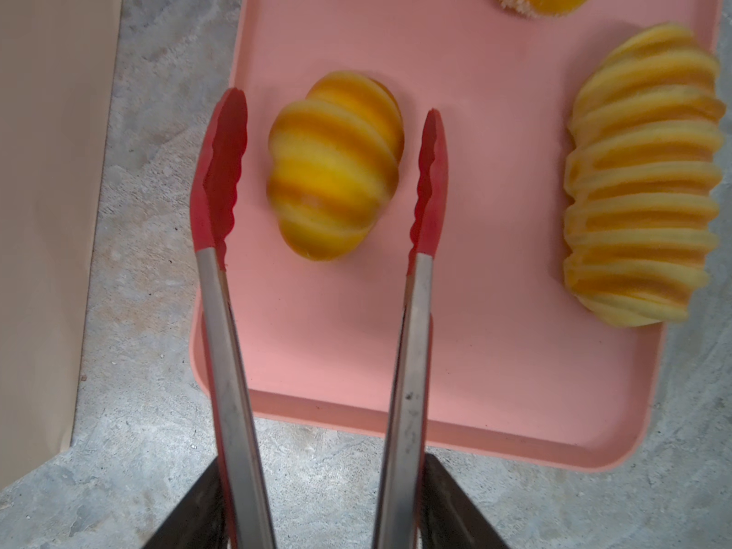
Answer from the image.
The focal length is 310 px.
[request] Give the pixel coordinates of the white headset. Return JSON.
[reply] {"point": null}
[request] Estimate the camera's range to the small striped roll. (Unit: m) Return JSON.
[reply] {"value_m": 0.138}
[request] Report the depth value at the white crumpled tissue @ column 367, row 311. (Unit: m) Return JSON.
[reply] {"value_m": null}
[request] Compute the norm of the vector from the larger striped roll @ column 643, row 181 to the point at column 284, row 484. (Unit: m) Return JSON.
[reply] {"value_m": 0.242}
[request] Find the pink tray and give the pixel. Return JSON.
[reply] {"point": [493, 333]}
